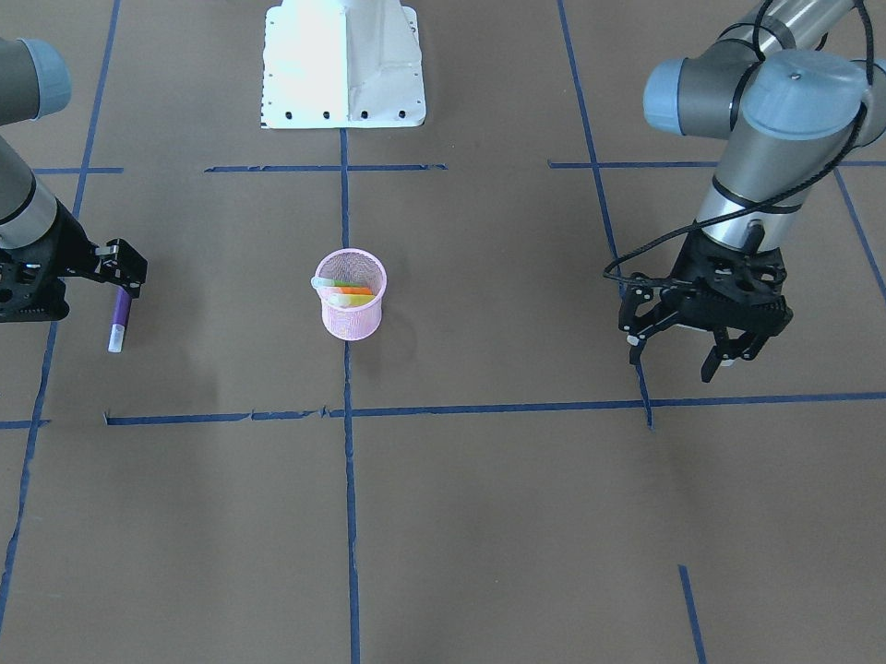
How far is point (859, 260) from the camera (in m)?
0.966
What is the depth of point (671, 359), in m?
0.886
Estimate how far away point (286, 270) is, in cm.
91.5
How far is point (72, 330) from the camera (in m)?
0.860
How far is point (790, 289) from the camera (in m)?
0.941
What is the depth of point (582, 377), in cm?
87.1
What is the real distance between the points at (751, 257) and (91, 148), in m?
0.918
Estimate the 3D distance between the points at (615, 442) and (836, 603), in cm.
30.8
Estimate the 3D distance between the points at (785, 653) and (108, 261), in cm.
88.4
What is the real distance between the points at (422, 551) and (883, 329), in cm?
74.2
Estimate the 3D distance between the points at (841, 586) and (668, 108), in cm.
60.7
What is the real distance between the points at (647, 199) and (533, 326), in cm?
30.1
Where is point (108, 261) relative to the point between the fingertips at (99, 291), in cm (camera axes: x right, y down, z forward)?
5.1, -2.7, -8.9
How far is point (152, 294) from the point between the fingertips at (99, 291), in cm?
11.6
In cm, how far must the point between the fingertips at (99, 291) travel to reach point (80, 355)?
12.3
